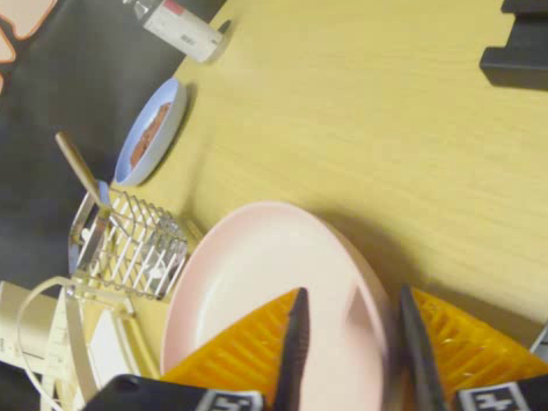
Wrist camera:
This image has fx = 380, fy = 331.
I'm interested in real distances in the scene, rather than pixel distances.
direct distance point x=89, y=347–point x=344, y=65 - 59cm
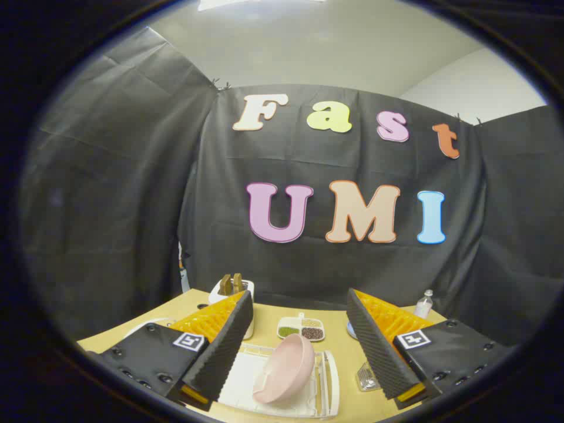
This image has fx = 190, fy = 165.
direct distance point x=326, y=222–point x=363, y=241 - 22cm
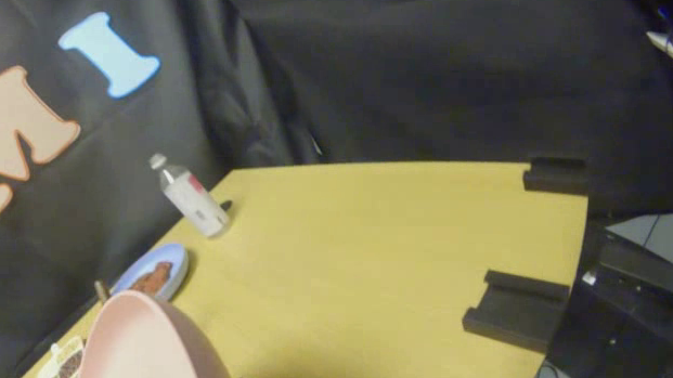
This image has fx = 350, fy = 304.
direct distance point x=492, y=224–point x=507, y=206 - 3cm
